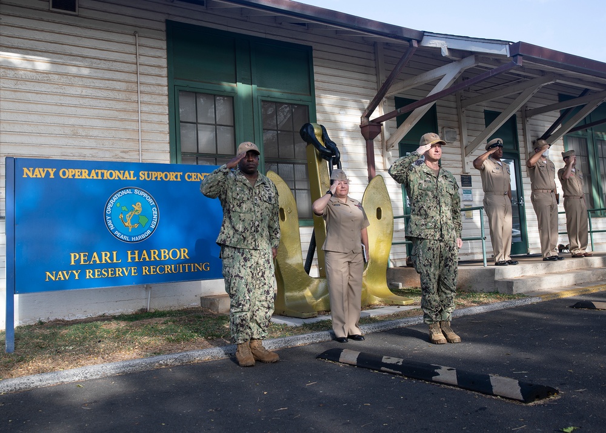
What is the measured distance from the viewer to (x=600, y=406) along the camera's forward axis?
2.86 meters

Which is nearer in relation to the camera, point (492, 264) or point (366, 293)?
point (366, 293)

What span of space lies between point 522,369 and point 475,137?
8.12m

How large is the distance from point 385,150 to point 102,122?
4.99 metres

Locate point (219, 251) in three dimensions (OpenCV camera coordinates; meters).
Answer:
(-1.03, 0.43, 6.25)

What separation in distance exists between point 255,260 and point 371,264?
2.76 metres

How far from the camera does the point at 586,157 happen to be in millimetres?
13289

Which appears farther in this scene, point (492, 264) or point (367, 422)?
point (492, 264)

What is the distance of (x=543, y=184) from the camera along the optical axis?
8.47 m

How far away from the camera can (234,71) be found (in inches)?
317

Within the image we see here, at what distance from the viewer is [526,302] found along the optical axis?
675 cm

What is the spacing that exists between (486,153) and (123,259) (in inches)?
207

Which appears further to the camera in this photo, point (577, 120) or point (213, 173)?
point (577, 120)

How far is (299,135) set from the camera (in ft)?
28.6

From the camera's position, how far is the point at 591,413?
2750mm

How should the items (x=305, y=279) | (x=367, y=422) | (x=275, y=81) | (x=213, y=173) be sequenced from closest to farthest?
(x=367, y=422), (x=213, y=173), (x=305, y=279), (x=275, y=81)

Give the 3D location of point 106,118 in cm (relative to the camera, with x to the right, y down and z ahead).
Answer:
(-266, -132, 691)

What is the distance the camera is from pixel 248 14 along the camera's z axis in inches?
313

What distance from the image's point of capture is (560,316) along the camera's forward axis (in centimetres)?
568

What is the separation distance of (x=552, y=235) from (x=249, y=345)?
634 centimetres

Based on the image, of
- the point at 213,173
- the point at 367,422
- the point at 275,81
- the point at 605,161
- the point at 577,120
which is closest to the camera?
the point at 367,422

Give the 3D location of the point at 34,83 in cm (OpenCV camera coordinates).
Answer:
(-341, -168, 650)

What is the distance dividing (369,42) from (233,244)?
21.2 ft
